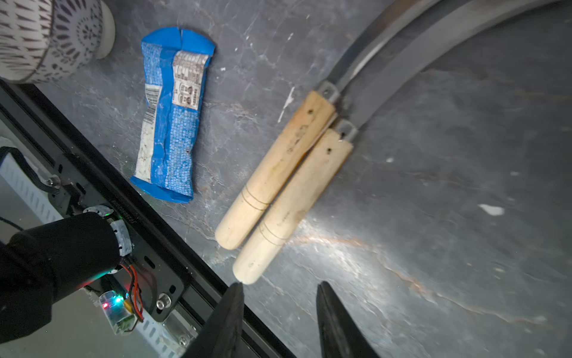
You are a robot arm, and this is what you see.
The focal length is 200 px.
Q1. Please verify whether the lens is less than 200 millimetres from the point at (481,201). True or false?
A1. True.

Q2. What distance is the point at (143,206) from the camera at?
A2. 214 millimetres.

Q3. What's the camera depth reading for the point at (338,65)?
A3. 128 millimetres.

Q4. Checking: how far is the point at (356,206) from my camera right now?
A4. 147 millimetres.

